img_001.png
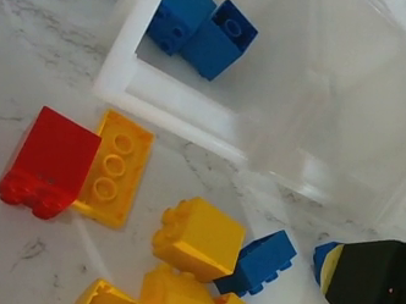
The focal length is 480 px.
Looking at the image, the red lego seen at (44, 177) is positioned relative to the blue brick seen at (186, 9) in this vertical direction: down.
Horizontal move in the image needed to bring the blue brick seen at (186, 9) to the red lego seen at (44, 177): left.
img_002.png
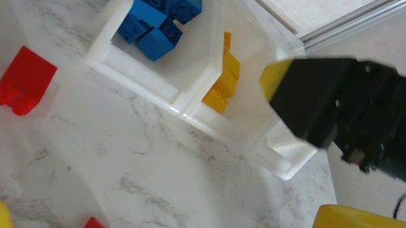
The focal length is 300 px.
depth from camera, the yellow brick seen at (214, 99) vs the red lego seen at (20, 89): farther
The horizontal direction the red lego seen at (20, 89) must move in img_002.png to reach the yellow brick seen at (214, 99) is right.
